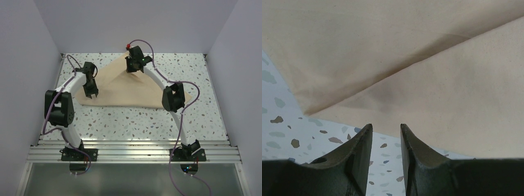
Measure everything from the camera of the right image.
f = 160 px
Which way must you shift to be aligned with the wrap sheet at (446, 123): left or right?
Right.
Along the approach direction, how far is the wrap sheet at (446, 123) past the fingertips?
Approx. 1.6 inches.
